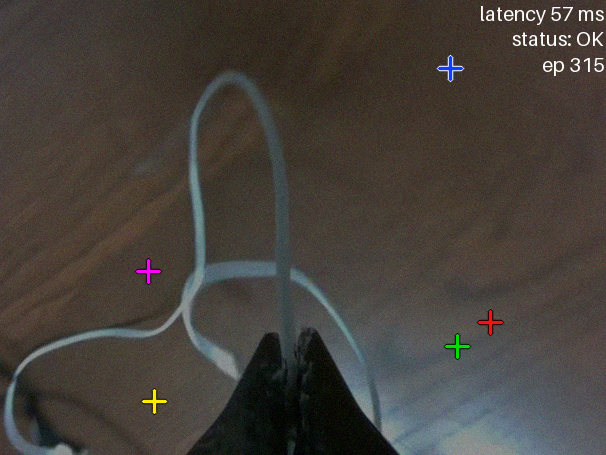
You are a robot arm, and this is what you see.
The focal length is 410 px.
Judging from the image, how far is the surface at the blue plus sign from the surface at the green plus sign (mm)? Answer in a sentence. Between the surface at the blue plus sign and the surface at the green plus sign, the distance is 210 mm.
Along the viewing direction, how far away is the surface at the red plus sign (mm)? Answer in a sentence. Seen from the camera, the surface at the red plus sign lies at a depth of 311 mm.
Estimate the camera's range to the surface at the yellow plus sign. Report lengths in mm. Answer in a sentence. The surface at the yellow plus sign lies at roughly 333 mm from the camera.
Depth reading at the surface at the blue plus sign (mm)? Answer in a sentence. From the lens, the surface at the blue plus sign is about 316 mm away.
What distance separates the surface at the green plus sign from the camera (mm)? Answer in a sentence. The depth at the surface at the green plus sign is 312 mm.
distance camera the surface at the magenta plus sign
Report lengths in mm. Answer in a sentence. Measured from the camera, the surface at the magenta plus sign is 335 mm away.
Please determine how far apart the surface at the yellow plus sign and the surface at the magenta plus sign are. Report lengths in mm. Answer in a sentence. Going straight from the surface at the yellow plus sign to the surface at the magenta plus sign covers 108 mm.
